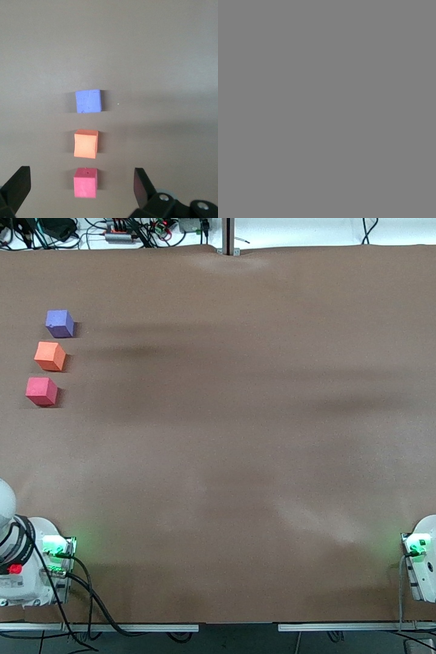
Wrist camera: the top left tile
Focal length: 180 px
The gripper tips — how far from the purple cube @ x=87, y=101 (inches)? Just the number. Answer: 12.0
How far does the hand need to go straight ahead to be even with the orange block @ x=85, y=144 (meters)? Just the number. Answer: 0.307
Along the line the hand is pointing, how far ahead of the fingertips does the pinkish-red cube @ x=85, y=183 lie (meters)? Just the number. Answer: 0.306
